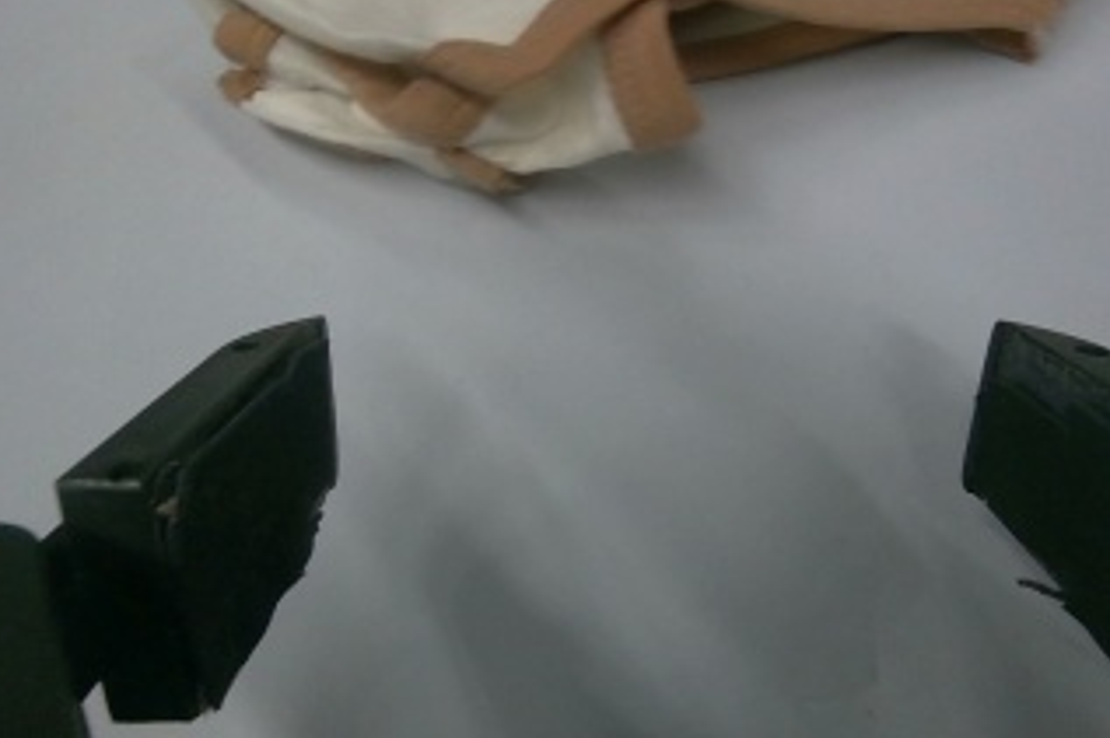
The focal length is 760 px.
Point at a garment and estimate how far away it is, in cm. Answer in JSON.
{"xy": [474, 36], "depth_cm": 12.6}
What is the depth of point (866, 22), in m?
0.14
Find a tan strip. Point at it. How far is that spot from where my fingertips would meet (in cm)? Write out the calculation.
Where the fingertips would meet: at (633, 361), depth ≈ 11.2 cm
Tan strip: at (642, 71), depth ≈ 12.2 cm
Forward = object depth - fingertip depth = 12.2 - 11.2 = 1.0 cm
Right of the fingertips ≈ 0.2 cm
Down from the fingertips ≈ -4.6 cm
Total distance = √(forward² + right² + down²) = √(1.0² + 0.2² + (-4.6)²) = 4.7 cm
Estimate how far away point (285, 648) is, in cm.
10.7
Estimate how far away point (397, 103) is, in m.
0.13
